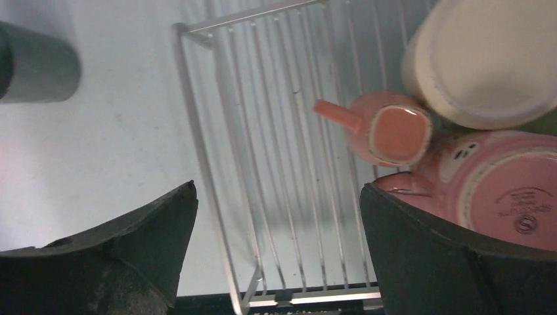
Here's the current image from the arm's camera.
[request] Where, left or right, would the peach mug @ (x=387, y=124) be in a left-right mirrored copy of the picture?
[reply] left
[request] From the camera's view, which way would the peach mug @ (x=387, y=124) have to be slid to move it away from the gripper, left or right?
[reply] right
